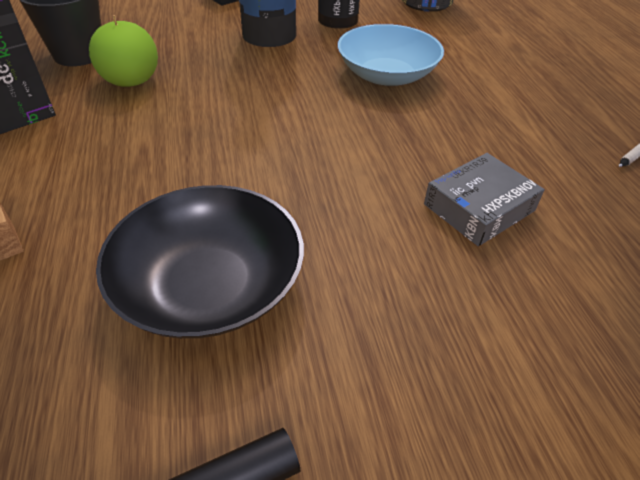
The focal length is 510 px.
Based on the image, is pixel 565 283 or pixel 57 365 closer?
pixel 57 365

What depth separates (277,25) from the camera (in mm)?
671

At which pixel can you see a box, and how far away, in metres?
(482, 198), 0.440 metres

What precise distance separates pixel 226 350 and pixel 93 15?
0.479 metres

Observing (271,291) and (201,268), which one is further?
(201,268)

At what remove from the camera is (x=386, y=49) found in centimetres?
66.8

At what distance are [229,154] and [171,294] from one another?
0.186 meters

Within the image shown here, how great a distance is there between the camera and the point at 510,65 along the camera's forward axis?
2.192 ft

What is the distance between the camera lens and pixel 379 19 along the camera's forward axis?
76.0cm

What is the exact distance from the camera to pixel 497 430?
325 millimetres

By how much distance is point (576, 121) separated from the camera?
22.75 inches

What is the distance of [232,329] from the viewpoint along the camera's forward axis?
335 mm

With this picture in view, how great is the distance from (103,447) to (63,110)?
407 millimetres

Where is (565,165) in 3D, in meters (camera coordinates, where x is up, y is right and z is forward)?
(0.076, 0.252, 0.520)

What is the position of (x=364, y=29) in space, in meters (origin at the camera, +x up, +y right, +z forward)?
(0.273, 0.058, 0.658)

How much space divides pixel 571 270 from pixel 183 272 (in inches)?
12.51

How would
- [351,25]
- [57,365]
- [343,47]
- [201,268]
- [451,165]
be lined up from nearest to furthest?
1. [57,365]
2. [201,268]
3. [451,165]
4. [343,47]
5. [351,25]

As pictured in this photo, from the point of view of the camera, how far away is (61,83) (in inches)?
24.07
